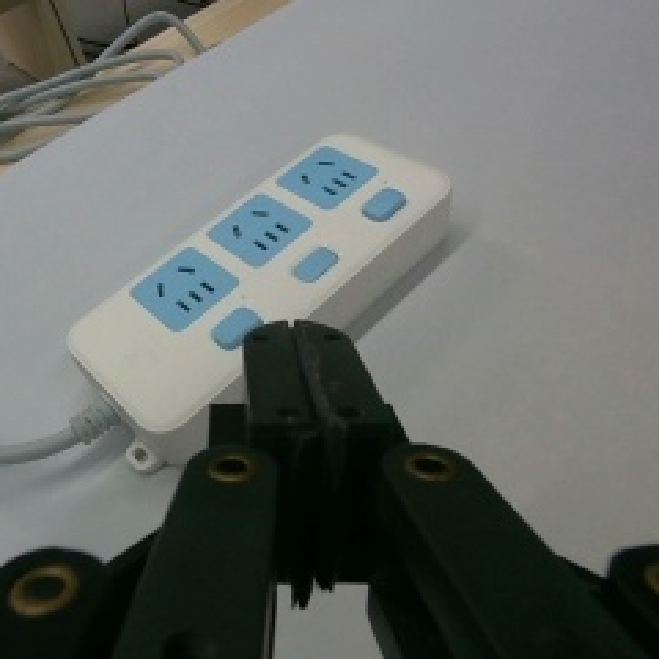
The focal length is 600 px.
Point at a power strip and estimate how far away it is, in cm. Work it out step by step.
Location: (267, 284)
Opposite edges: (74, 431), (432, 168)
Size in pixels = √((432 - 74)² + (431 - 168)²) = 444 px
True size ≈ 18.7 cm
Distance from the camera = focal length · true size / size in pixels = 600 · 18.7 / 444 = 25.3 cm
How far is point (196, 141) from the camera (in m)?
0.362
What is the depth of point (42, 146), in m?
0.418
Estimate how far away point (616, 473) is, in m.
0.196
